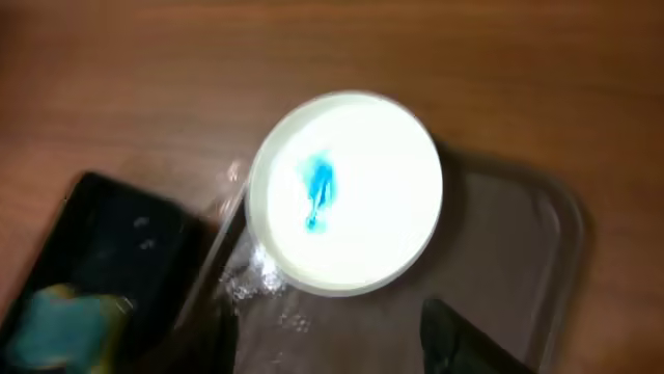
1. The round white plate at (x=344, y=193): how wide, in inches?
7.5 in.
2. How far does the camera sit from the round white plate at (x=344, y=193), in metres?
0.334 m.
